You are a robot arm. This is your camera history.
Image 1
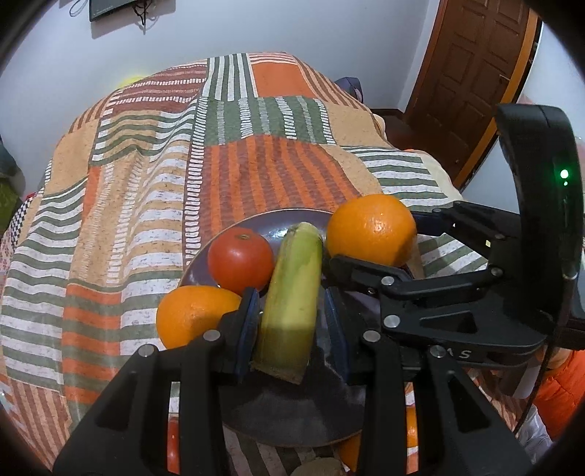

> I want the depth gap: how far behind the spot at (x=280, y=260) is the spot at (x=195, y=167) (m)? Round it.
about 0.08 meters
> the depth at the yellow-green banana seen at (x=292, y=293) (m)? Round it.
about 0.14 meters
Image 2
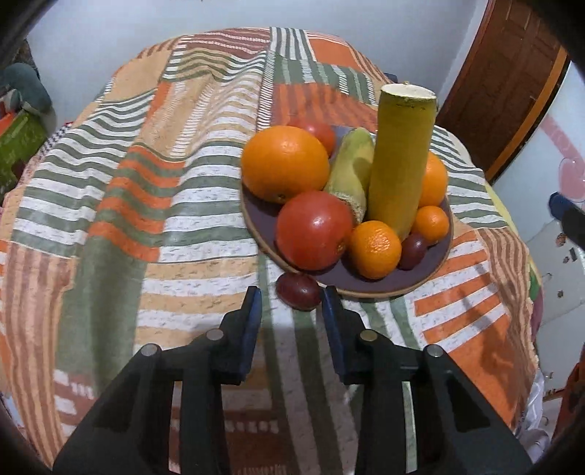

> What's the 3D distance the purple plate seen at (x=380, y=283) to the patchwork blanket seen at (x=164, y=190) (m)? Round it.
about 0.19 meters
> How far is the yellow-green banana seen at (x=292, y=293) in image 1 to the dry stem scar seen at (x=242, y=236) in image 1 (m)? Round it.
about 0.05 meters
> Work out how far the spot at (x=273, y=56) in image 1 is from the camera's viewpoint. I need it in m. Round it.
about 0.44 meters
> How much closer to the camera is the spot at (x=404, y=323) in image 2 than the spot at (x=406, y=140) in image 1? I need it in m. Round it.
1.46 meters
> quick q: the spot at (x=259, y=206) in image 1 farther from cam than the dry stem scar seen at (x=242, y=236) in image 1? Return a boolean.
true
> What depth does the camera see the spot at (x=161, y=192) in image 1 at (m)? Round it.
about 0.20 meters
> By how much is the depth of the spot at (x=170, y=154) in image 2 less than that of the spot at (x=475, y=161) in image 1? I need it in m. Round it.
0.65 meters
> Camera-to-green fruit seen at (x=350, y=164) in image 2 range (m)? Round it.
about 0.16 meters
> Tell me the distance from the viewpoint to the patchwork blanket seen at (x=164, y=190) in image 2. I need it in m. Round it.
about 0.17 meters
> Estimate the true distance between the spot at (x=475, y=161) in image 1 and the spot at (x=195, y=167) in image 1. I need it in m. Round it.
about 1.27 meters
